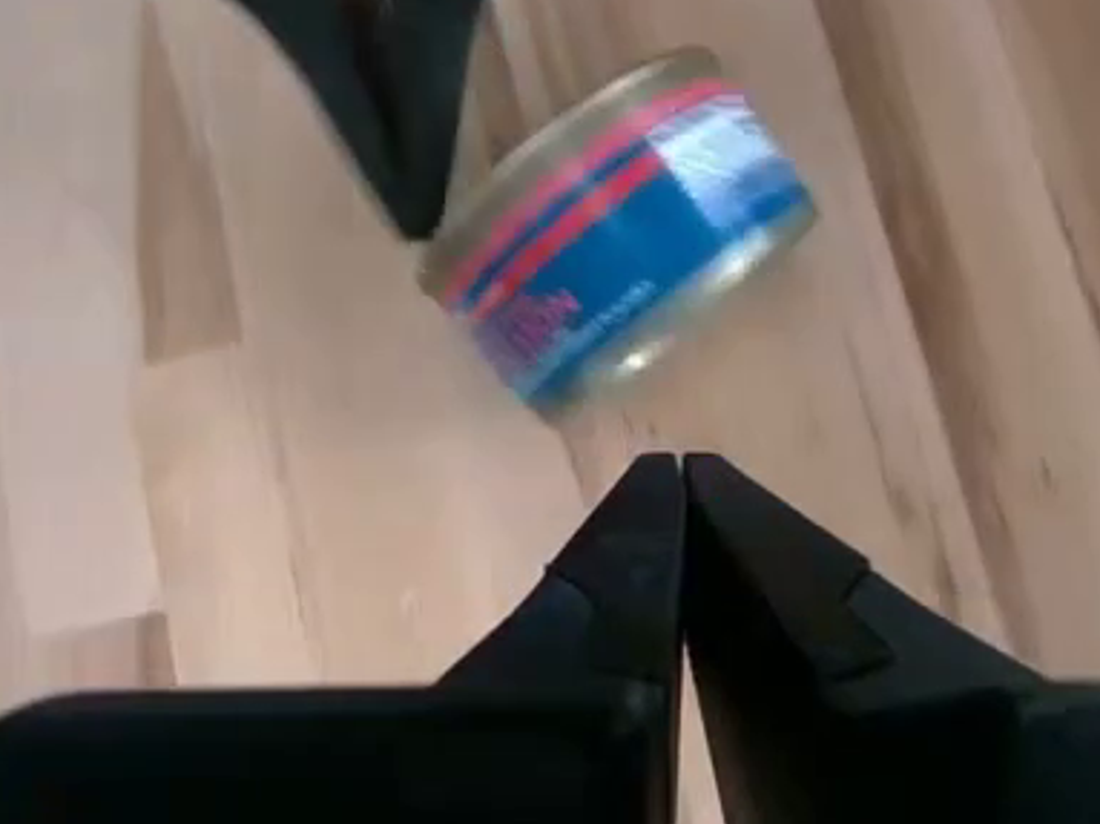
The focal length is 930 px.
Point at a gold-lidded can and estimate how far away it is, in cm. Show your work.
Pixel: (644, 202)
Edges: (481, 342), (752, 111)
Apparent span = sqrt((752 - 481)^2 + (342 - 111)^2) = 356 px
True span: about 7.2 cm
Depth = focal length * true span / apparent span = 930 * 7.2 / 356 = 18.8 cm
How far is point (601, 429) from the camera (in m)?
0.253
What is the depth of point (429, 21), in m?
0.183
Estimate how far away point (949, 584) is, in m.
0.237
